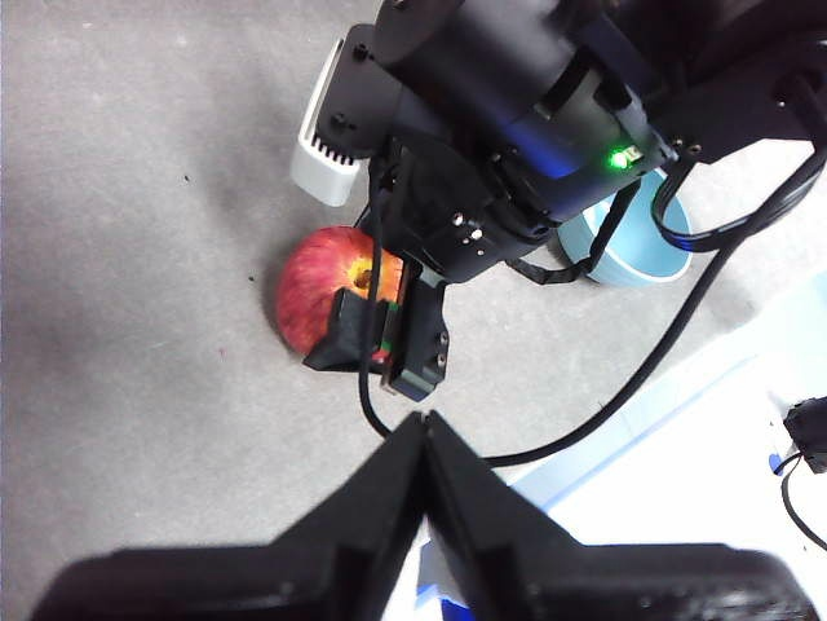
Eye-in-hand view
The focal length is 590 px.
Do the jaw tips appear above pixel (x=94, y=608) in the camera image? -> Yes.
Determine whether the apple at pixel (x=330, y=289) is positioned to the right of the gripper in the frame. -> No.
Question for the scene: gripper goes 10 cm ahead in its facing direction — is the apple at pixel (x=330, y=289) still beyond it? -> Yes.
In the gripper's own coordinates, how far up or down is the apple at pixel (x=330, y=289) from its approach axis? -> Down by 3.0 cm.
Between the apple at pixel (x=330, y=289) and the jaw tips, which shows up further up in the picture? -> The apple at pixel (x=330, y=289).
